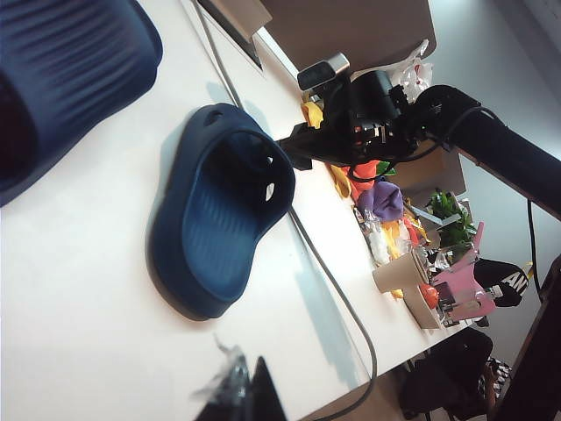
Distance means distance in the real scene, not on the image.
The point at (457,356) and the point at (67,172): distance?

Around 307.5 centimetres

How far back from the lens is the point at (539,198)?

Around 43.6 centimetres

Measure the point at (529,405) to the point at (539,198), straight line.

Around 21.9 centimetres

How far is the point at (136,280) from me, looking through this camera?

Around 26.0 centimetres

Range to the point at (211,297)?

Around 27.9 centimetres

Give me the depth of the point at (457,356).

Around 281.6 centimetres

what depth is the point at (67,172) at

Around 24.5 centimetres

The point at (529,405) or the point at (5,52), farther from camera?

The point at (529,405)

